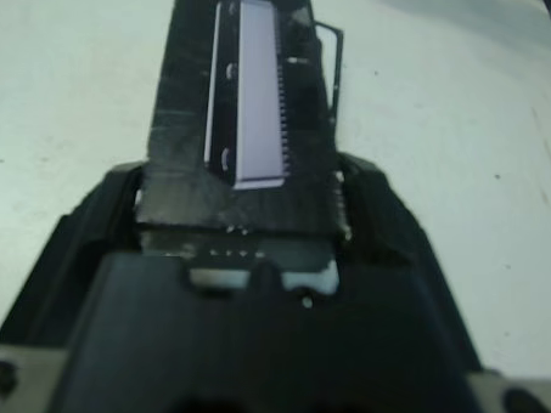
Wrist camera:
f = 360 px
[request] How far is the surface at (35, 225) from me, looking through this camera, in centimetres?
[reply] Roughly 13.3 cm.
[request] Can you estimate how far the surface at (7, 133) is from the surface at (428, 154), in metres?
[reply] It's about 0.216 m.
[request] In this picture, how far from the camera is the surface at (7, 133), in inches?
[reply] Somewhere near 5.7 in.
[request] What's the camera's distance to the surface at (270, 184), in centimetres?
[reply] Around 9.8 cm.
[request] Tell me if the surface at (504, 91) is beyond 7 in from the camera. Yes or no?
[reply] yes
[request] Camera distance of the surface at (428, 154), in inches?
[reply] Somewhere near 8.5 in.
